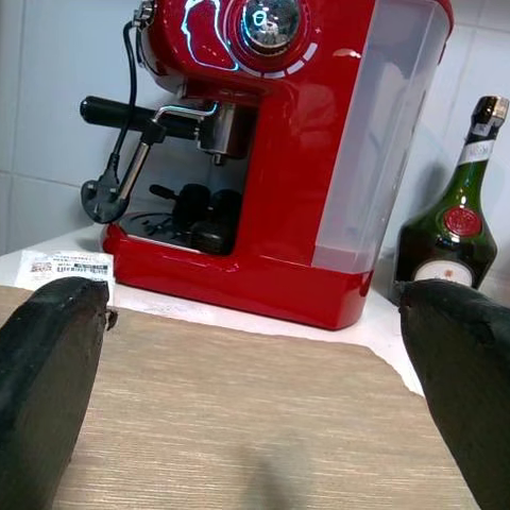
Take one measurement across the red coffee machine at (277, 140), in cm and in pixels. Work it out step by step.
True size ≈ 31.9 cm
Endpoints: (84, 99), (404, 168)
Size in pixels = √((404 - 84)² + (168 - 99)²) = 327 px
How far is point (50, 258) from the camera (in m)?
0.369
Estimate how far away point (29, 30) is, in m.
0.560
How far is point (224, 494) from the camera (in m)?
0.159
